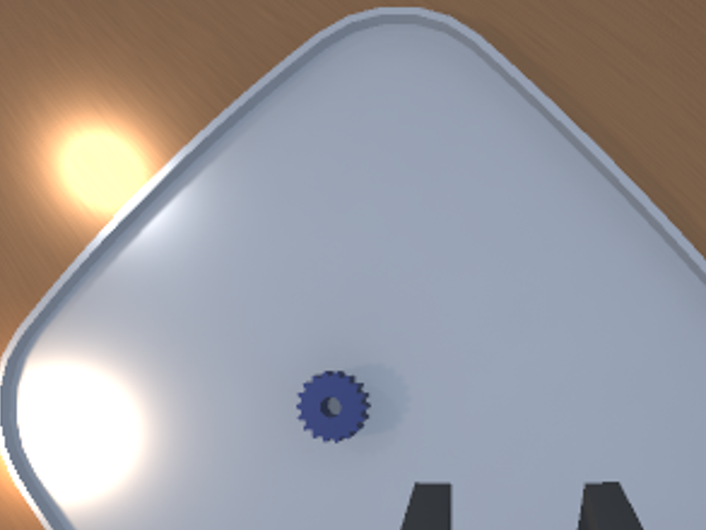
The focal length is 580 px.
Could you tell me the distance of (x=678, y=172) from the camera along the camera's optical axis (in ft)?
0.63

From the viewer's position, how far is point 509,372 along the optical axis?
18.8cm

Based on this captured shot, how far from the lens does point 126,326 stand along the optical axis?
21.6 centimetres

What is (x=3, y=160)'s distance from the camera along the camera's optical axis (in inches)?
9.76

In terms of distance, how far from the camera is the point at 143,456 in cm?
20.6

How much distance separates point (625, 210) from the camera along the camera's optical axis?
19.0cm

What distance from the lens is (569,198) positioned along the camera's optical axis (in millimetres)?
194

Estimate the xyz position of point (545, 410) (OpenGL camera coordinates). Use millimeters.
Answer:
(65, -50, -183)

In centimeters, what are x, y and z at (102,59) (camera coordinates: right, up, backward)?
(-12.2, 9.6, -24.7)

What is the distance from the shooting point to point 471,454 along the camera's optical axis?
0.608 ft

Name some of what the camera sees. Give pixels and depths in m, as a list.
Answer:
- tray (461,352): 0.192 m
- gear (319,405): 0.185 m
